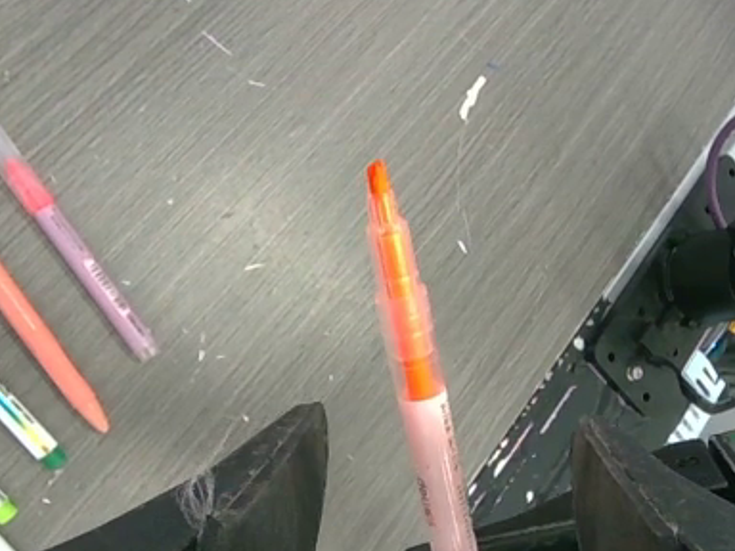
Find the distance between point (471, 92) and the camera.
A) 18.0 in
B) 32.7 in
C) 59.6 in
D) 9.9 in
A
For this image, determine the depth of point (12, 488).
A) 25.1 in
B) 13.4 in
B
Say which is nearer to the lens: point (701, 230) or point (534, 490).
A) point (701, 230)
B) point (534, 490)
B
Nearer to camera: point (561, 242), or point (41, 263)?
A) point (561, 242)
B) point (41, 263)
B
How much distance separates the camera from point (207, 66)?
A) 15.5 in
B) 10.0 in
A
